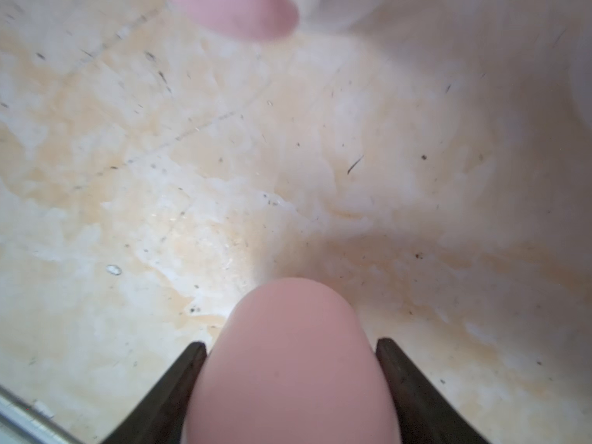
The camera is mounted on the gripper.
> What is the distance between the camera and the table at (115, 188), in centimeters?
13.5 cm.
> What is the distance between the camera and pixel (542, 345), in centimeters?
13.3 cm.
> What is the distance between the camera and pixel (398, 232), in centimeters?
12.9 cm.
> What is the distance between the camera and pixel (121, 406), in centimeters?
15.4 cm.
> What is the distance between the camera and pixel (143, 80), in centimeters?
12.6 cm.
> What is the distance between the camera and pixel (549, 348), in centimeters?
13.3 cm.
